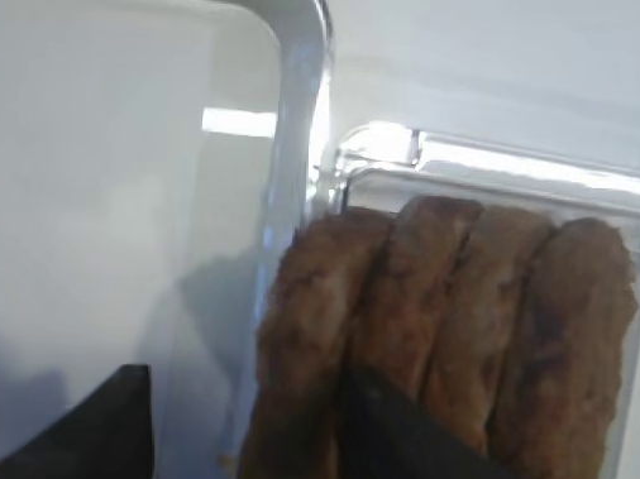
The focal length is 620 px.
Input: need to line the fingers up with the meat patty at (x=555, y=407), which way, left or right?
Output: Right.
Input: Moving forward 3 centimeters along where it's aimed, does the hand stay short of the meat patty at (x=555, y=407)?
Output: No.
